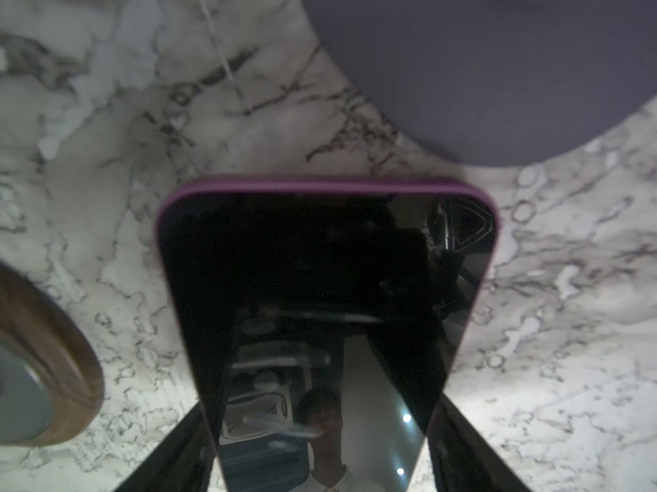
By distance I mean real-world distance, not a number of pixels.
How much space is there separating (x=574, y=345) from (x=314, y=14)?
0.339ft

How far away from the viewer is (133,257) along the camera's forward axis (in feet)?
0.233

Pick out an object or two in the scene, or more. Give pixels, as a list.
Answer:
- dark-screened phone (322, 264)

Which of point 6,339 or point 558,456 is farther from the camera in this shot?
point 558,456

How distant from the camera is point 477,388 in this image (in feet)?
0.299

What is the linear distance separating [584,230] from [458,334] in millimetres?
37

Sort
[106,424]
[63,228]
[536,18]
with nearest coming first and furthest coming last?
[536,18]
[63,228]
[106,424]

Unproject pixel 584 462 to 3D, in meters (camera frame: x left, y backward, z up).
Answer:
(-0.098, -0.108, -0.078)

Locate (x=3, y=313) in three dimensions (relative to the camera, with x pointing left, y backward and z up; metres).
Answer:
(0.093, -0.073, -0.018)

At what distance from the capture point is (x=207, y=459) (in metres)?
0.081

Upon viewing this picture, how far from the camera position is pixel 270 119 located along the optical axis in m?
0.056

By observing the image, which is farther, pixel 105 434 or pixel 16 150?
pixel 105 434

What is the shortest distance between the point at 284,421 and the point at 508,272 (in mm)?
70

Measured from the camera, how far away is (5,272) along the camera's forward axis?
7.3 centimetres

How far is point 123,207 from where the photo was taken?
6.5cm

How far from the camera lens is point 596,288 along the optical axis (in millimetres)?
73

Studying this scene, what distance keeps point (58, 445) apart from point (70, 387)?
0.058 m

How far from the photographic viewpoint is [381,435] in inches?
3.48
